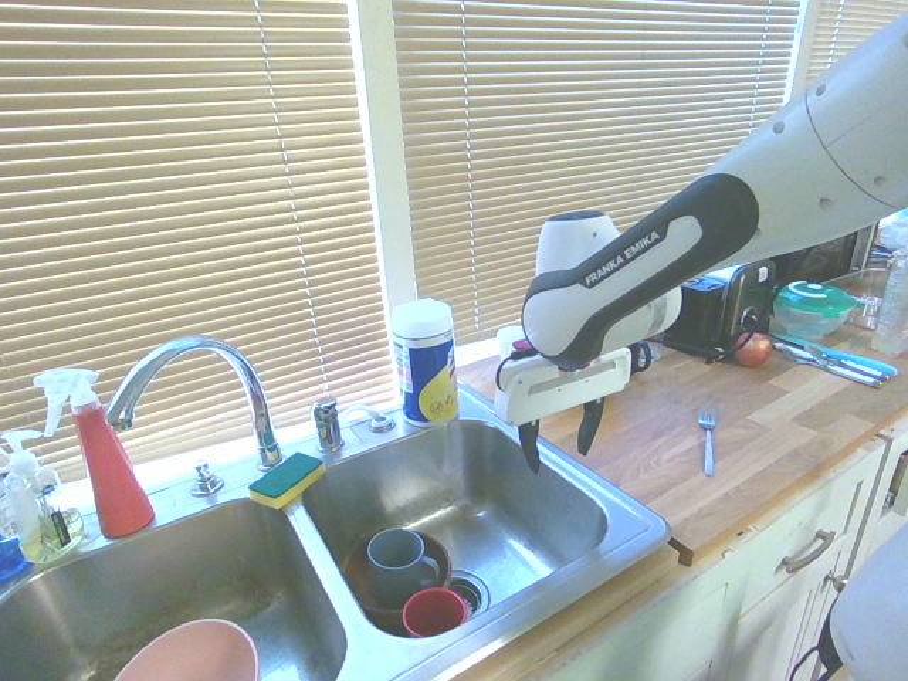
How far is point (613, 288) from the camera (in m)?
0.488
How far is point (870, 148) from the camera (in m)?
0.357
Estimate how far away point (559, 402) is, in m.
0.730
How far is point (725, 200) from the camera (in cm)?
40.7
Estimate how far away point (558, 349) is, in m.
0.546
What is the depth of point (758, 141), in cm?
41.0
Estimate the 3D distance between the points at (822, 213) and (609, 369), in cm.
38.5
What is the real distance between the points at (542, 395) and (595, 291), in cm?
23.9
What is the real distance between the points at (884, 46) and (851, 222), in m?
0.111
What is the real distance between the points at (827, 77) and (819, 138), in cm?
4.4
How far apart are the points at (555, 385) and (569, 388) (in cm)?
2.4
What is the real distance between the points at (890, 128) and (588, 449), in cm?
54.4
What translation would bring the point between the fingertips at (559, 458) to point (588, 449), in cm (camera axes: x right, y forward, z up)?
4.1, 0.3, 1.4
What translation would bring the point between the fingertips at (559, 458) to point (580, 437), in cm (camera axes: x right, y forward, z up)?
3.3, 1.0, 2.9
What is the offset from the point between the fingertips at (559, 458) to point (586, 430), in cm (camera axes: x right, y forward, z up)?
3.7, -0.7, 4.2
